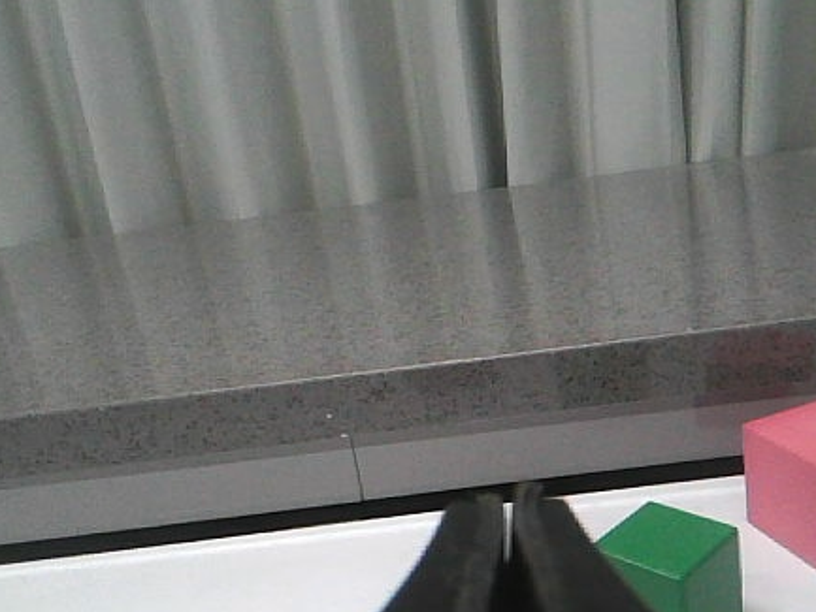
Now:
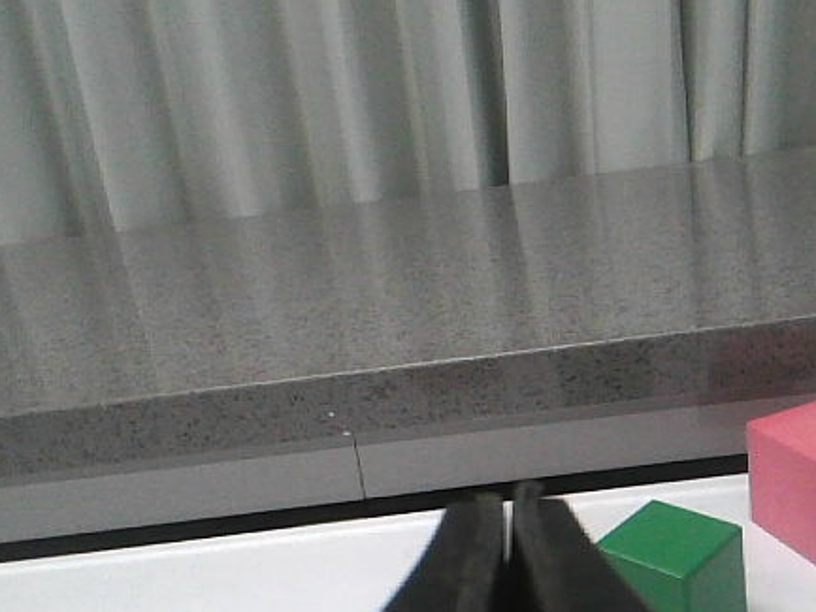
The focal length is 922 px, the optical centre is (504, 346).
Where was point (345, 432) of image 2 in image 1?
[343, 434]
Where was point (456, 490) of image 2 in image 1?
[456, 491]
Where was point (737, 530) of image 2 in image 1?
[734, 531]
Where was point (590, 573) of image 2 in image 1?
on the gripper
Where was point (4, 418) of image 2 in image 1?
[3, 421]
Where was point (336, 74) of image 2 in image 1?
[334, 77]
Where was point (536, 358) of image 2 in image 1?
[533, 360]
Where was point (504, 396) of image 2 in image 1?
[501, 398]
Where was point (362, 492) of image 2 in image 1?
[361, 494]
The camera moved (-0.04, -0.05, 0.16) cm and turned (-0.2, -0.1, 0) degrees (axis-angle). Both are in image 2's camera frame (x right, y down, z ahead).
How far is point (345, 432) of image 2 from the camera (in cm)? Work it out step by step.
Match in image 1: (343, 434)
Lens distortion: small
With the camera's turn undone = (343, 434) rotated by (0.2, 0.1, 0) degrees = (345, 431)
Shift in y = 431 - 432 = -1 px, too small to triangulate
Depth ≈ 54.9 cm
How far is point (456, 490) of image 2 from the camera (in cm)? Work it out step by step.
Match in image 1: (456, 491)
Lens distortion: small
With the camera's turn undone = (456, 491) rotated by (0.2, 0.1, 0) degrees = (458, 488)
Shift in x = 458 - 456 = 2 px, too small to triangulate
Depth ≈ 57.2 cm
